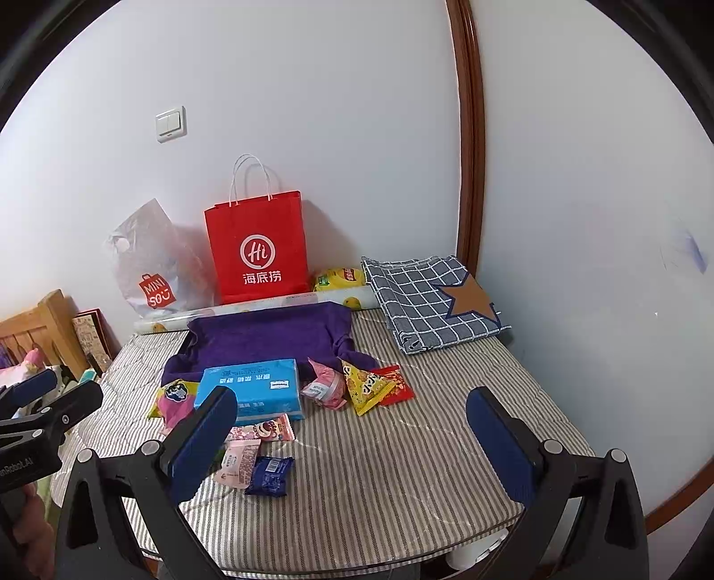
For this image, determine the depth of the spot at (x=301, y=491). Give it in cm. 27.7 centimeters
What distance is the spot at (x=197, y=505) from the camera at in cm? 23.9 centimeters
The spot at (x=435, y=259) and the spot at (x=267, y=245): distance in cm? 43.7 centimeters
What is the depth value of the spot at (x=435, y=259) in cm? 71.7 centimeters
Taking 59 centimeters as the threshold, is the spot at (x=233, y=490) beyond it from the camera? no
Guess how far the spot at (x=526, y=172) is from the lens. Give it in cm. 46.7 centimeters
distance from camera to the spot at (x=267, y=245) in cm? 59.7 centimeters
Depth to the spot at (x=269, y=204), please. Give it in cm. 54.9 centimeters
